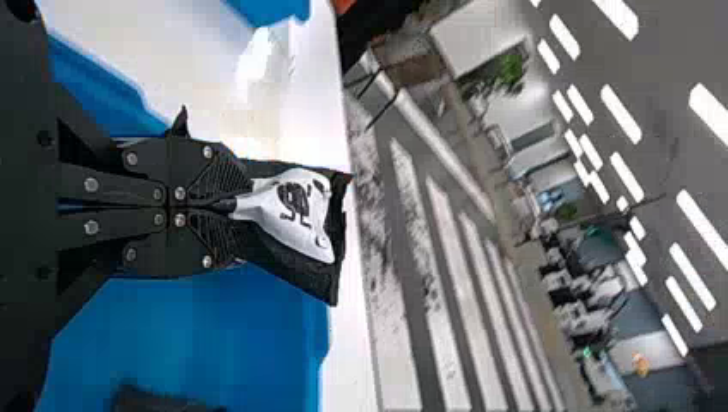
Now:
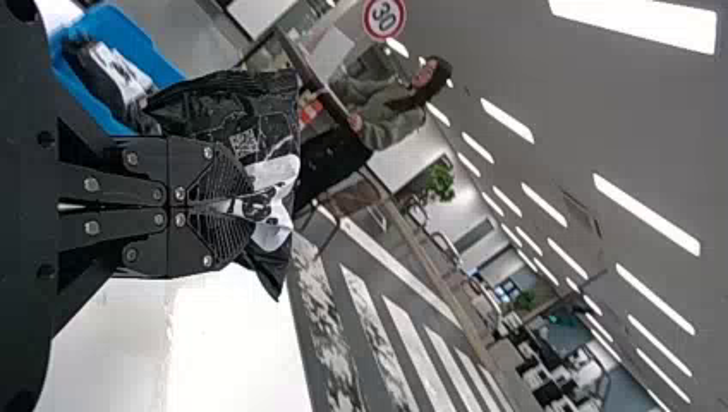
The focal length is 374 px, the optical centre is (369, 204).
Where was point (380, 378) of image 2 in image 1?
[408, 246]
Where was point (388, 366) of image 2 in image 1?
[419, 237]
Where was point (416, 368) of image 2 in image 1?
[445, 247]
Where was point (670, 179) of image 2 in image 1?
out of view
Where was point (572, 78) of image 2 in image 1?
out of view
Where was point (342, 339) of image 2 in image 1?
[381, 204]
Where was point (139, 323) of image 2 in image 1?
[230, 108]
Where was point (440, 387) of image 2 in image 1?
[462, 266]
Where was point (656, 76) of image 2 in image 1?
out of view
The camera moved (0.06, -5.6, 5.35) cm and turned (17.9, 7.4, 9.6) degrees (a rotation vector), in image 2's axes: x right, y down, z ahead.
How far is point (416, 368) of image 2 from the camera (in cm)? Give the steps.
In image 1: (445, 247)
Lens distortion: small
Without the rotation = (445, 247) rotated by (-17.9, -7.4, -9.6) degrees = (417, 361)
Disparity in y = 361 − 368 = -7 px, too small to triangulate
Depth ≈ 319.8 cm
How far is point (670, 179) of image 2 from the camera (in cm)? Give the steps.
In image 1: out of view, so can't triangulate
Depth ≈ 305.2 cm
